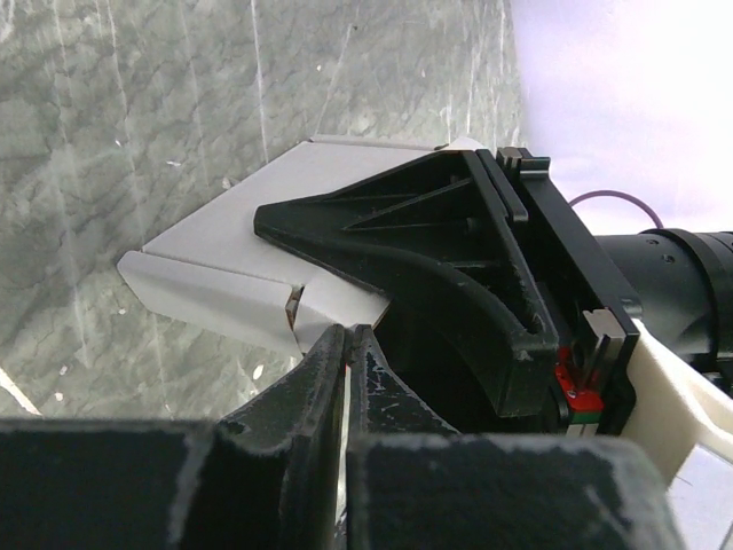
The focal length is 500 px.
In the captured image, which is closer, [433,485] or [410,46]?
[433,485]

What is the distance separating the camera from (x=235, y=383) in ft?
0.791

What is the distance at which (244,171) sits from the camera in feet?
0.785

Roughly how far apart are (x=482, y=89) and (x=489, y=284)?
0.426m

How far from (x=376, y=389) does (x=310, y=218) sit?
0.294ft

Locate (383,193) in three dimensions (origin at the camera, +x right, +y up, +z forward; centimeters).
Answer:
(0.6, 3.0, 17.9)

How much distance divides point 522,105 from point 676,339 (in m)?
0.553

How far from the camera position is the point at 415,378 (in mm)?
165

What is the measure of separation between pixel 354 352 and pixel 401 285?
28 millimetres

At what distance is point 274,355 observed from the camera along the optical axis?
26.3cm

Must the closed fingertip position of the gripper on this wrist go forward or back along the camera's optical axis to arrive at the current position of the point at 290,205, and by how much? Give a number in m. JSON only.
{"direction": "forward", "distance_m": 0.030}

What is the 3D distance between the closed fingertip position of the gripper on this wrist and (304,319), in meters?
0.015

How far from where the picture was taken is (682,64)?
22.19 inches

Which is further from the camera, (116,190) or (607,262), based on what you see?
(116,190)

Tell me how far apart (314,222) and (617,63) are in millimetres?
584

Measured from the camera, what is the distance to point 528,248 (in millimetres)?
144

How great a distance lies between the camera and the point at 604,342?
10.6cm

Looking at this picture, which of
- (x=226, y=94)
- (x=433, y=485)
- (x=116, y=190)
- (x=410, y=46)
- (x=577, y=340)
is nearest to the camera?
(x=433, y=485)

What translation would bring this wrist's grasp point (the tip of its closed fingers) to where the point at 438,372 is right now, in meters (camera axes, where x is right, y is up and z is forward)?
(0.029, -0.014, 0.015)

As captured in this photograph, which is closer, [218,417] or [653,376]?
[653,376]

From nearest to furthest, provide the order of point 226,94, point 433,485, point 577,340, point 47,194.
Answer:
point 433,485 → point 577,340 → point 47,194 → point 226,94

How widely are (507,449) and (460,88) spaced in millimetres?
463

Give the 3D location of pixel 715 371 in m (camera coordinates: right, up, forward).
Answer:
(0.098, -0.027, 0.136)

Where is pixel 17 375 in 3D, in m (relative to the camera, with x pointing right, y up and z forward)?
(-0.115, -0.033, 0.161)

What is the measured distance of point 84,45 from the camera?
0.174 meters

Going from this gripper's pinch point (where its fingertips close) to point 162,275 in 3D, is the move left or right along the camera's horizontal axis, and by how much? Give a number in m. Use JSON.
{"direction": "left", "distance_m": 0.068}

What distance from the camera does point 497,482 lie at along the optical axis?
32mm
